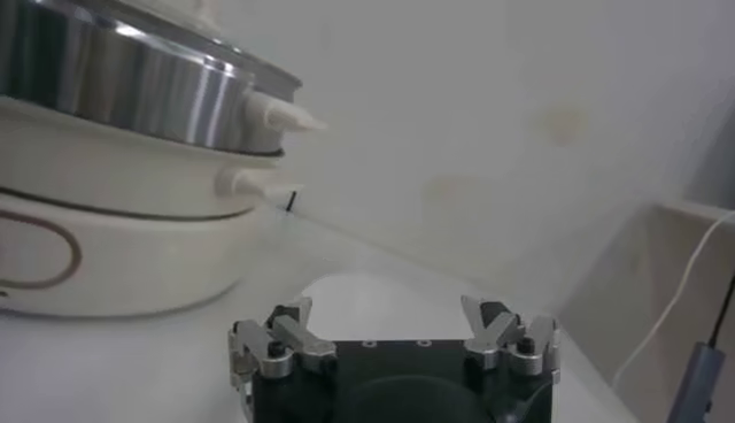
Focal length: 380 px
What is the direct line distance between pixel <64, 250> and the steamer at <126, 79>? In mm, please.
Roughly 117 mm.
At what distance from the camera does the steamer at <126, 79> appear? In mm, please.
Roughly 232 mm.
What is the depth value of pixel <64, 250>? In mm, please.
Roughly 243 mm.
